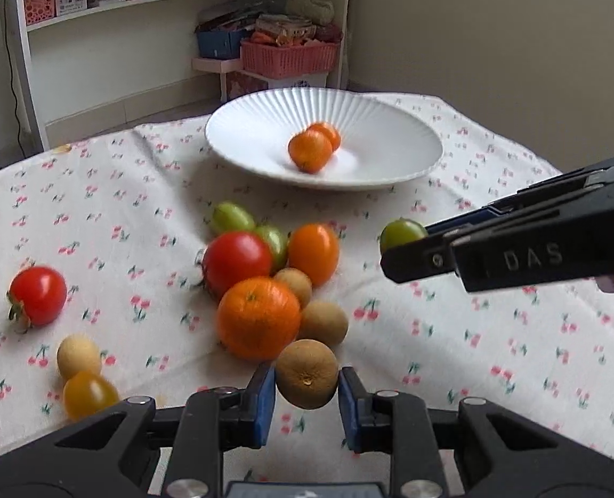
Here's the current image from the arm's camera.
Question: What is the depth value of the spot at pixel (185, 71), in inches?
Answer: Approximately 52.4 in.

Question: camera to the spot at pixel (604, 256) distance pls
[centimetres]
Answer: Close to 8.3 cm.

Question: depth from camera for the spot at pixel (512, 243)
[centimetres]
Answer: The camera is 10.6 cm from the spot at pixel (512, 243).

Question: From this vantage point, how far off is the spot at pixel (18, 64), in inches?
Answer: About 26.4 in.

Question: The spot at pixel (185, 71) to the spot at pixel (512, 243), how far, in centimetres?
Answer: Approximately 148.7 cm.

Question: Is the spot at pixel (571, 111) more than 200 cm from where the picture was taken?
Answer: No

